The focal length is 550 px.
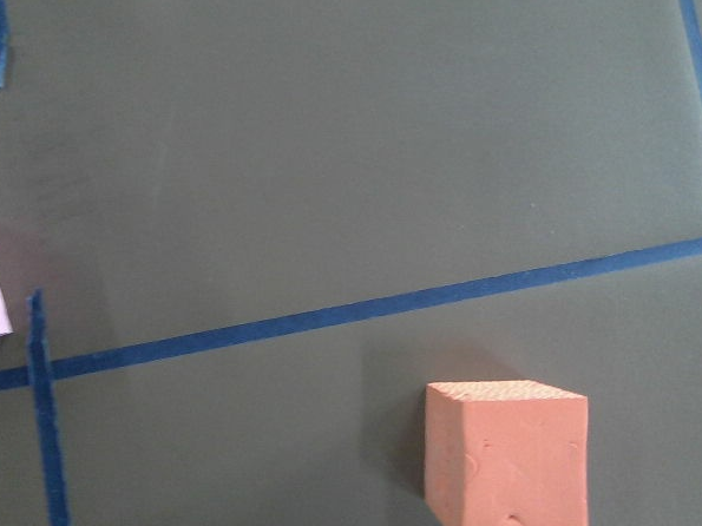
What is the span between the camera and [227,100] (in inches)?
11.60

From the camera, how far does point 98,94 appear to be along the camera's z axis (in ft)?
0.94

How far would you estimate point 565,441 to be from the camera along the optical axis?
0.765 ft

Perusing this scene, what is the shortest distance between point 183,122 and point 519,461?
0.765 ft

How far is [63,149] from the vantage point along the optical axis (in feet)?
0.93

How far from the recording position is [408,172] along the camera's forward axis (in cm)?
30.5

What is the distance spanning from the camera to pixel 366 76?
12.04 inches

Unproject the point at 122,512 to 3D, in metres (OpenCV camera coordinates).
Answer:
(-0.113, 0.124, 0.270)

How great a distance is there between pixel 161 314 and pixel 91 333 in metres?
0.04

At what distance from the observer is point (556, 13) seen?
1.063ft

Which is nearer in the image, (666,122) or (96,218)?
(96,218)

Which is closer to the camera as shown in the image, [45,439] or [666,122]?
[45,439]

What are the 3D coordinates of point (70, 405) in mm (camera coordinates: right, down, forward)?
(-139, 70, 272)

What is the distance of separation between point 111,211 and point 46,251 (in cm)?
3.7

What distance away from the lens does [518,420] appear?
0.763ft

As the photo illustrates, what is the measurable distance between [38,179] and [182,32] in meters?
0.11

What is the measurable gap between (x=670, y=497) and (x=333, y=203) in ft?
0.84

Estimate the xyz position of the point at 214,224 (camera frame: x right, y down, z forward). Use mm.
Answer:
(-72, -20, 288)

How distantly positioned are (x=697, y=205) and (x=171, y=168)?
1.002 ft

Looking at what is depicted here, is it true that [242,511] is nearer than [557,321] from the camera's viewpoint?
Yes

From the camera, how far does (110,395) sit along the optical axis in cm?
27.4
